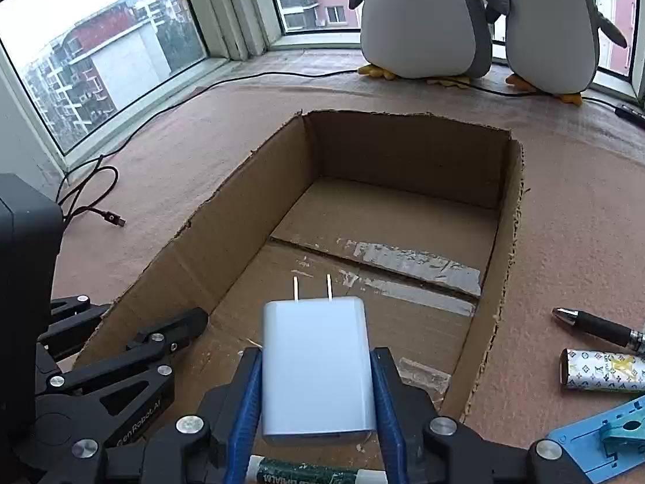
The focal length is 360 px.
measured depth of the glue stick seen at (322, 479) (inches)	5
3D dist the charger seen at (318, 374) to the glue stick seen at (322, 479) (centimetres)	6
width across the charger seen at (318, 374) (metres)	0.03
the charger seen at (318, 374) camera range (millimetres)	107
